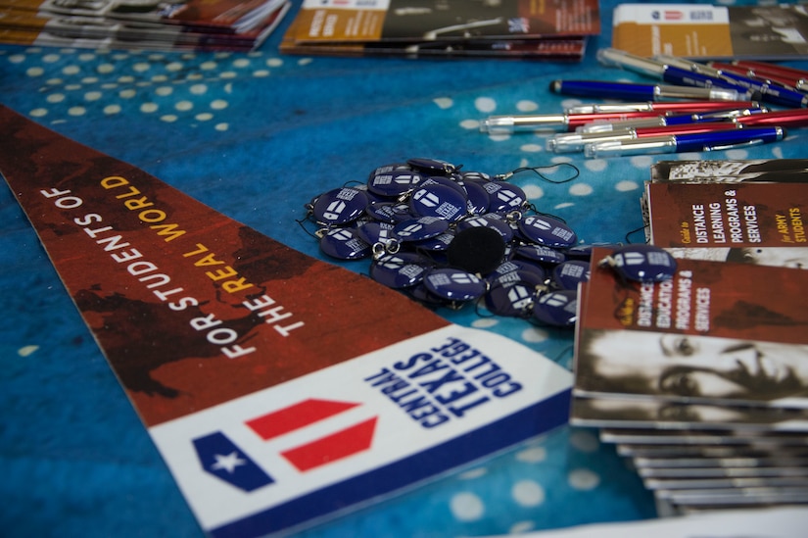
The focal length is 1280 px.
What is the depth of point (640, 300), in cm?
68.7
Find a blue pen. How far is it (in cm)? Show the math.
Location: (688, 141)
Edge pixels: (584, 151), (784, 133)
Size in pixels = sqrt((784 - 584)^2 + (151 - 133)^2) = 201 px
Real size ≈ 13.5 cm
Depth = focal length * real size / size in pixels = 1280 * 13.5 / 201 = 86.0 cm
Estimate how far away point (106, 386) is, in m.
0.69
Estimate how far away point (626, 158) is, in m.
0.86
